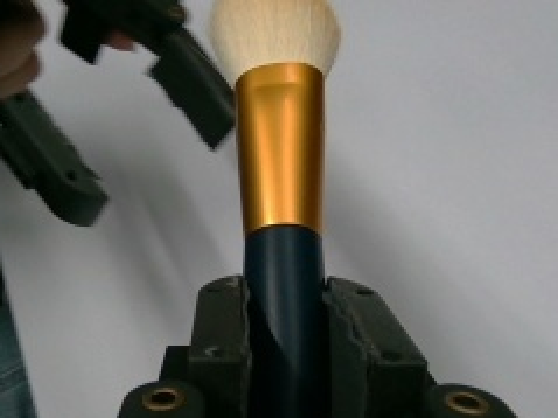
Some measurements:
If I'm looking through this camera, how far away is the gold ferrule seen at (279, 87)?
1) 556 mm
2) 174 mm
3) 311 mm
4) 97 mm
4
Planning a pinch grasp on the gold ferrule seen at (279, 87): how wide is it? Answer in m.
0.016 m
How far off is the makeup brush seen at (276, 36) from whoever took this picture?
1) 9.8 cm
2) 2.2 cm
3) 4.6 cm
1
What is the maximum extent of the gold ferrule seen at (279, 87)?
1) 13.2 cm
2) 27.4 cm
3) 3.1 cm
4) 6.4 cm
3
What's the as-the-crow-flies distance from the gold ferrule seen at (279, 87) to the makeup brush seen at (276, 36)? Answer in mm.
10 mm
